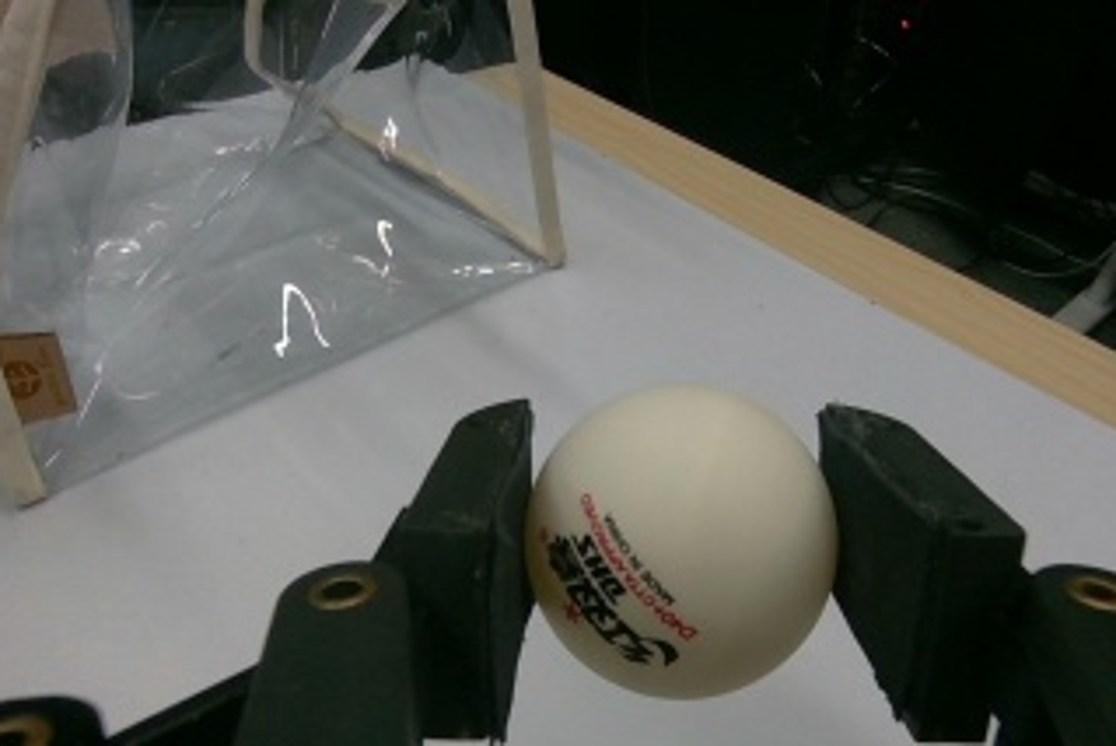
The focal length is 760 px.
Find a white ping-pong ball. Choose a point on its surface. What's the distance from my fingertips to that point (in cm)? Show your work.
Where the fingertips would meet: at (674, 463), depth ≈ 11.2 cm
White ping-pong ball: at (680, 541), depth ≈ 8.1 cm
Ahead = object depth - fingertip depth = 8.1 - 11.2 = -3.1 cm
Right of the fingertips ≈ -0.2 cm
Down from the fingertips ≈ 0.6 cm
Distance = √(ahead² + right² + down²) = √((-3.1)² + (-0.2)² + 0.6²) = 3.2 cm
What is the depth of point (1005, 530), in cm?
7.1
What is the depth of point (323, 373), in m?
0.322
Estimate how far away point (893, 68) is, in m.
1.758
